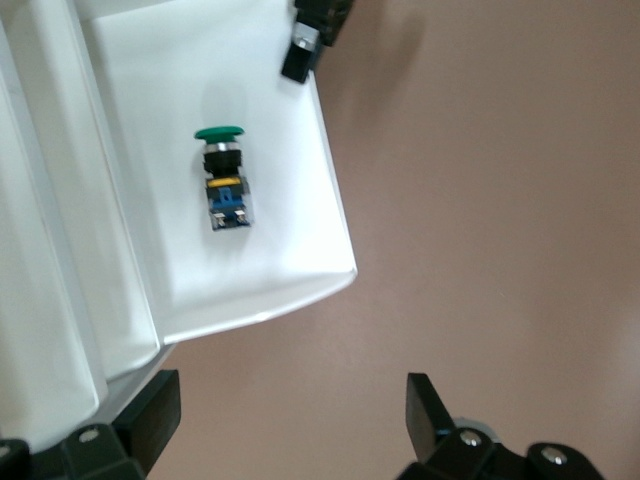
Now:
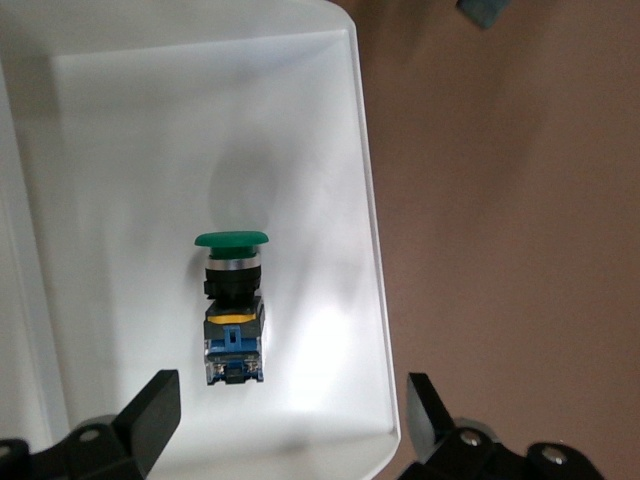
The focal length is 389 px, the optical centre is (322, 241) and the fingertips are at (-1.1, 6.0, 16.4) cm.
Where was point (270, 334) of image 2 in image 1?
[253, 203]
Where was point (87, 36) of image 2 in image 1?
[116, 1]
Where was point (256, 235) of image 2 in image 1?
[235, 128]
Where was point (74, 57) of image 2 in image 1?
[108, 17]
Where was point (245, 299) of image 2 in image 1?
[232, 171]
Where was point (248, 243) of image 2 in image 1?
[230, 131]
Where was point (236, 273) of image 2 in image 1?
[224, 153]
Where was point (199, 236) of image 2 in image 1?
[197, 132]
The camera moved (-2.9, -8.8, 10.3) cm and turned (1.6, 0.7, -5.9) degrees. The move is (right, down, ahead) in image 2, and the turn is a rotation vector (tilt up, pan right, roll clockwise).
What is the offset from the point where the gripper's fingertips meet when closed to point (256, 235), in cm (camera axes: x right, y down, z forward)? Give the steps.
In image 1: (235, 128)
Lens distortion: small
Without the rotation = (235, 128) rotated by (-1.6, -0.7, 5.9) degrees = (242, 131)
Disparity in y = 131 − 235 = -104 px
Pixels from centre = 131 − 241 = -110 px
Depth = (focal length × move down − pixels from centre × move ahead) ÷ disparity = (389 × (-8.8) − (-110) × 10.3) ÷ (-104) = (-3423.2 − (-1133)) ÷ (-104) = -2290.2 ÷ (-104) = 22.0 cm
Right of the camera = (x − centre x) × depth ÷ focal length = (256 − 322) × 22.0 ÷ 389 = -3.7 cm
Down from the camera = (y − centre y) × depth ÷ focal length = (235 − 241) × 22.0 ÷ 389 = -0.3 cm
Offset = (right, down, depth) − fingertips = (-3.7, -0.3, 22.0) − (-1.1, 6.0, 16.4) = (-2.6, -6.3, 5.6) cm
Between the fingers? no
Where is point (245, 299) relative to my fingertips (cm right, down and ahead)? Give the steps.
In image 1: (232, 171)
Lens distortion: small
Without the rotation = (232, 171) rotated by (-1.6, -0.7, 5.9) degrees = (235, 173)
Disparity in y = 173 − 299 = -126 px
Pixels from centre = 173 − 241 = -68 px
Depth = (focal length × move down − pixels from centre × move ahead) ÷ disparity = (389 × (-8.8) − (-68) × 10.3) ÷ (-126) = (-3423.2 − (-700.4)) ÷ (-126) = -2722.8 ÷ (-126) = 21.6 cm
Right of the camera = (x − centre x) × depth ÷ focal length = (245 − 322) × 21.6 ÷ 389 = -4.3 cm
Down from the camera = (y − centre y) × depth ÷ focal length = (299 − 241) × 21.6 ÷ 389 = 3.2 cm
Offset = (right, down, depth) − fingertips = (-4.3, 3.2, 21.6) − (-1.1, 6.0, 16.4) = (-3.2, -2.8, 5.2) cm
Between the fingers? no
